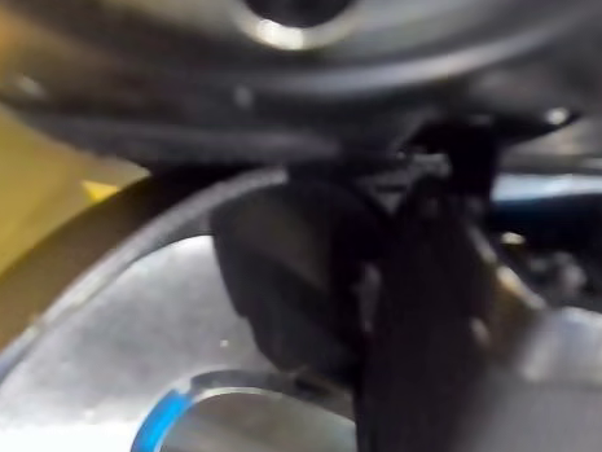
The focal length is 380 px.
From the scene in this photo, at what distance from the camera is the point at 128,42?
4.2 centimetres

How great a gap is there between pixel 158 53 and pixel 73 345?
0.069m

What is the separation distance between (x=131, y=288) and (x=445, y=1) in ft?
0.255

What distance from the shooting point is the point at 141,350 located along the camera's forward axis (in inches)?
3.49

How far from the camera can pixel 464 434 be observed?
0.045 meters

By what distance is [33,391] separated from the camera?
0.080 m

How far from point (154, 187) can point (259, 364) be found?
60 mm

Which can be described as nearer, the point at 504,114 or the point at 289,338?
the point at 504,114

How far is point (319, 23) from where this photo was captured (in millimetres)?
41

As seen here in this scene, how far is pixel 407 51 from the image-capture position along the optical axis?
42 mm

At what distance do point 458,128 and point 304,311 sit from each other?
0.045 metres

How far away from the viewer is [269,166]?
0.060 meters

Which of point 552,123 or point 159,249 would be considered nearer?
point 552,123

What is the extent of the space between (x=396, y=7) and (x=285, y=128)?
0.67 inches

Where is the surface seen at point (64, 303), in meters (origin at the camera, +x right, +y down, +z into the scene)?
(-0.033, 0.011, 0.053)

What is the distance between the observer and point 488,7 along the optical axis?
4.1cm

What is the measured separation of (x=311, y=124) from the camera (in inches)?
1.84

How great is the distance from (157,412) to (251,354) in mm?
27

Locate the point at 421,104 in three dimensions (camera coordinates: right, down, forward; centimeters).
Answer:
(1.4, -1.4, 4.5)

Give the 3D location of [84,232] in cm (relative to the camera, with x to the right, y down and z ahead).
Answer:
(-3.5, 0.1, 6.2)
